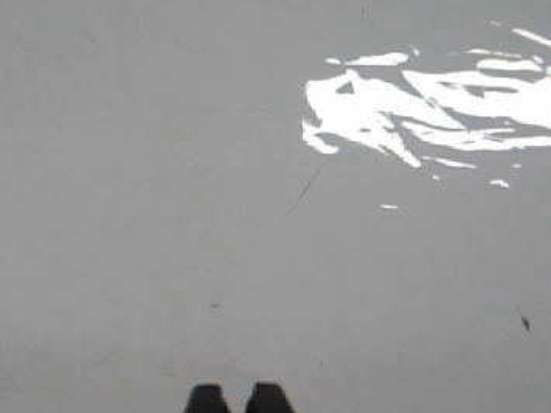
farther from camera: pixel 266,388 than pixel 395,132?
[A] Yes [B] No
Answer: [B]
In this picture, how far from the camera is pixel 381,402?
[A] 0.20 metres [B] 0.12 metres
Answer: [A]
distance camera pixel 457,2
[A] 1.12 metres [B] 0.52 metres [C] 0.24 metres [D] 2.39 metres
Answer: [C]
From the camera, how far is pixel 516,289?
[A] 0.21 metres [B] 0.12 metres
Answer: [A]
